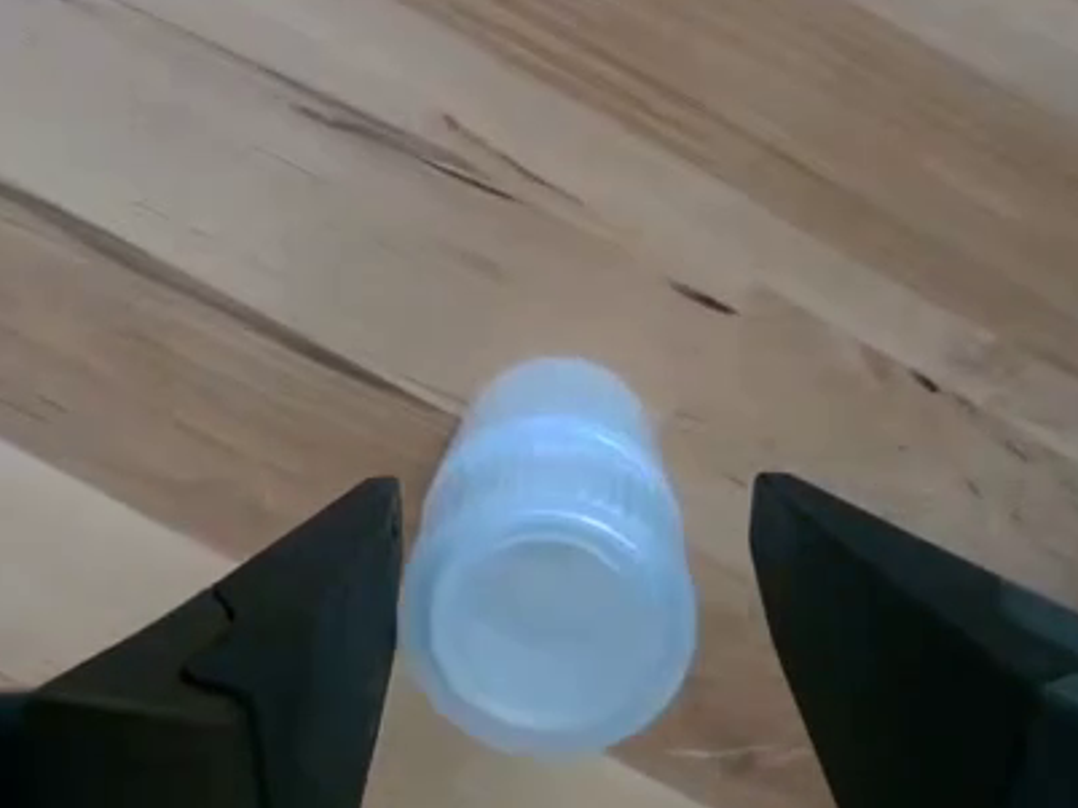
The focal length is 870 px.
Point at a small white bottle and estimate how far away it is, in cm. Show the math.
Location: (548, 597)
Edges: (414, 557), (685, 557)
Span in the image = 685 − 414 = 271 px
Physical span ≈ 2.8 cm
Distance from the camera = focal length × physical span ÷ span in the image = 870 × 2.8 ÷ 271 = 9.0 cm
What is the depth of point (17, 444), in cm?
15.7
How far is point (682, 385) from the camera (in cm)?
14.5
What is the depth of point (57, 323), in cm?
15.1
